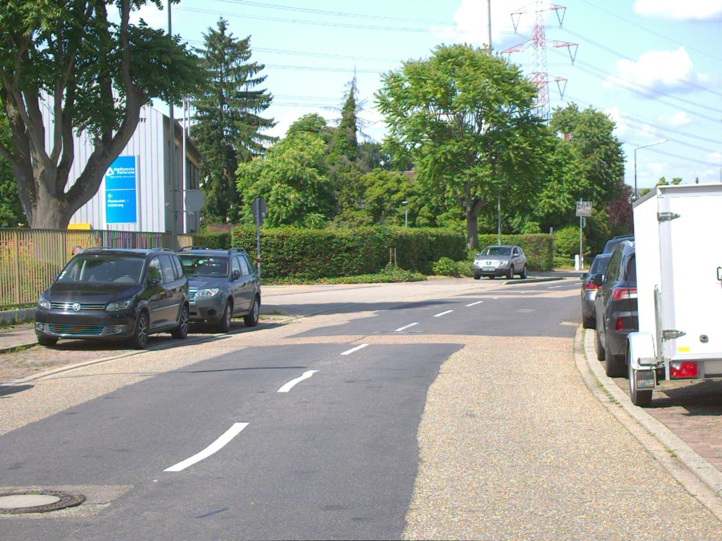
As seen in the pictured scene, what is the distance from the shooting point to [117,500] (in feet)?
31.0

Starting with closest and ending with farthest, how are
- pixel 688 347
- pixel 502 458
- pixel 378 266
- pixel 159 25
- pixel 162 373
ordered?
pixel 502 458 → pixel 688 347 → pixel 162 373 → pixel 159 25 → pixel 378 266

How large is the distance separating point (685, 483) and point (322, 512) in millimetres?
2786

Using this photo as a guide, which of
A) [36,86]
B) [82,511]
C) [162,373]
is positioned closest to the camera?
[82,511]

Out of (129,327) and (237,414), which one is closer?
(237,414)

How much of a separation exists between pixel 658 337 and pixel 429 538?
821 cm

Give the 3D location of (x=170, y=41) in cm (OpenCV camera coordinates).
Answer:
(-446, -534, 3623)

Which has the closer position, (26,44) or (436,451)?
(436,451)

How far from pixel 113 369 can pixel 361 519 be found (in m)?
13.3

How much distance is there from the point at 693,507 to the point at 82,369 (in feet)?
45.1

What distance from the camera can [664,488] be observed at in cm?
1008

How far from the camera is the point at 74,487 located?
10046 mm

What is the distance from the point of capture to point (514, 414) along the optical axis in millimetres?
14546

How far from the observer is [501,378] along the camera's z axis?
1890cm

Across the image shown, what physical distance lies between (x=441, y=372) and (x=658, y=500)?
982 cm

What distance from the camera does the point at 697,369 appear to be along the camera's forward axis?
1385 cm

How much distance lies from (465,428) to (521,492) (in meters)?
3.43

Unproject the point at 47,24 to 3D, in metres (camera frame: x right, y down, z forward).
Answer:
(-6.76, -5.28, 33.27)

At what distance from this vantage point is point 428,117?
7918cm

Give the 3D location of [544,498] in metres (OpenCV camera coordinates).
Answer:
(1.14, 1.40, 9.57)

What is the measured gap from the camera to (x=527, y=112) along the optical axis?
262 feet

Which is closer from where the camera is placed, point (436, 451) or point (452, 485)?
point (452, 485)

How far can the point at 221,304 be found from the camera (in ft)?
99.7
